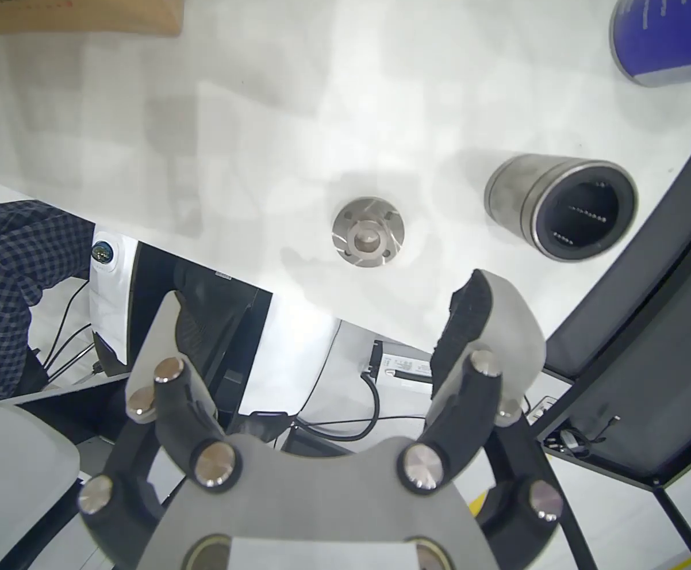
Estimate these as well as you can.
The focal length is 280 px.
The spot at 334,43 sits 167 millimetres from the camera.
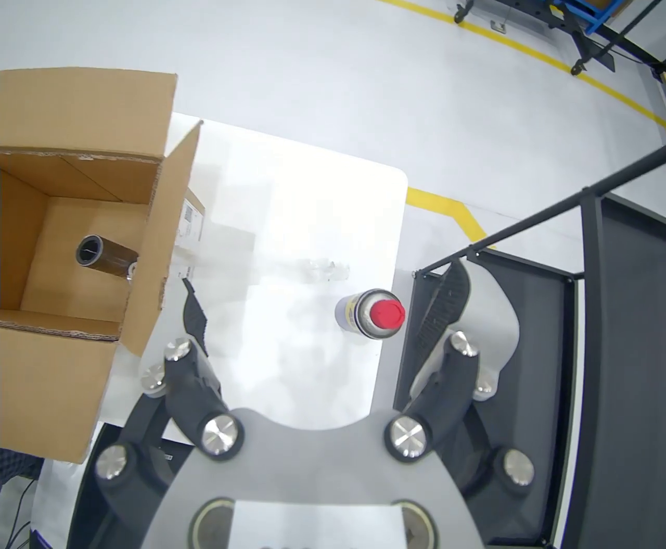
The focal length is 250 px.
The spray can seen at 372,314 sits 296 millimetres from the camera.
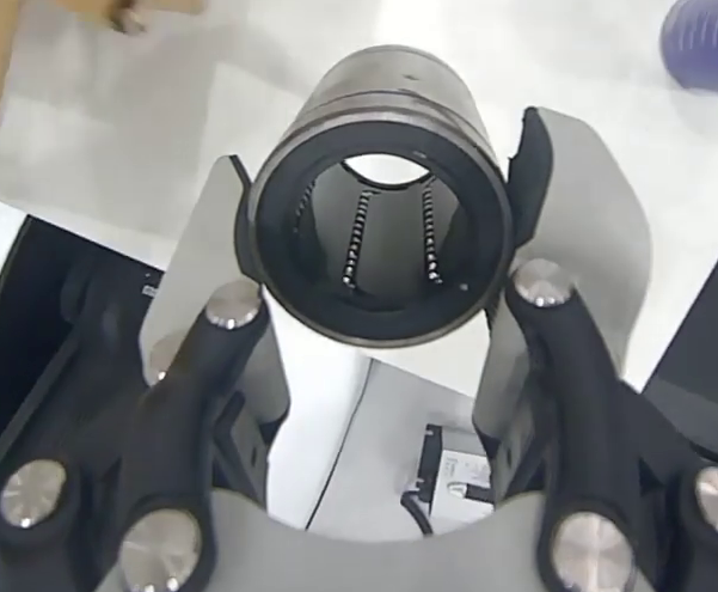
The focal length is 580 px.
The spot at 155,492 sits 73 millimetres from the camera.
